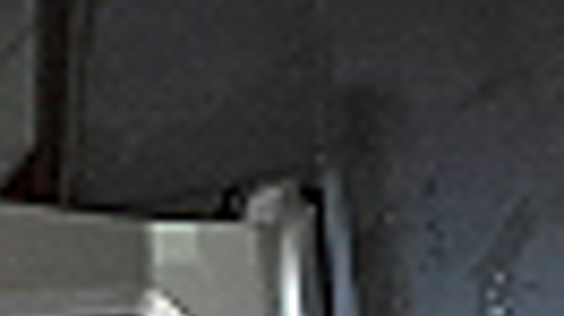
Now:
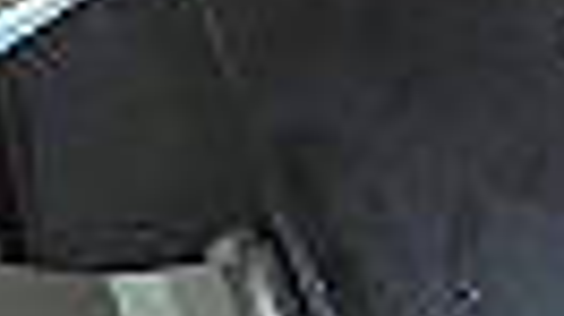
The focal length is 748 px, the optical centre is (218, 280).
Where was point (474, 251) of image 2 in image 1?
[509, 270]
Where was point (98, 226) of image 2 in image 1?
[143, 119]
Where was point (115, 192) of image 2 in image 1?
[169, 89]
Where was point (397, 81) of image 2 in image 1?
[492, 69]
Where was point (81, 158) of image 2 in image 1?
[144, 41]
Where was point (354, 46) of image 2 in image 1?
[460, 18]
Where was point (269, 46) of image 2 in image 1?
out of view
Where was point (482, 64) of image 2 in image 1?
out of view
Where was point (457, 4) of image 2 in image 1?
out of view
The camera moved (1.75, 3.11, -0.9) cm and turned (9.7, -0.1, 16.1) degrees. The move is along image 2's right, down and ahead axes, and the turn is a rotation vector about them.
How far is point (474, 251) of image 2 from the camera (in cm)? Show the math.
Same point in image 1: (509, 270)
Lens distortion: small
Corrected for the turn = (509, 270) rotated by (-9.7, 0.1, -16.1) degrees = (515, 314)
Shift in y = 314 - 251 = 63 px
Pixels from centre = 314 - 280 = 34 px
Depth = (focal length × move down - pixels from centre × move ahead) / shift = (748 × 3.11 - 34 × (-0.9)) / 63 = (2326.28 - (-30.6)) / 63 = 2356.88 / 63 = 37.4 cm
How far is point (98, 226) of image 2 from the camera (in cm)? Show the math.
Same point in image 1: (143, 119)
Lens distortion: small
Corrected for the turn = (143, 119) rotated by (-9.7, 0.1, -16.1) degrees = (122, 273)
Shift in y = 273 - 226 = 47 px
Pixels from centre = 273 - 280 = -7 px
Depth = (focal length × move down - pixels from centre × move ahead) / shift = (748 × 3.11 - (-7) × (-0.9)) / 47 = (2326.28 - 6.3) / 47 = 2319.98 / 47 = 49.4 cm
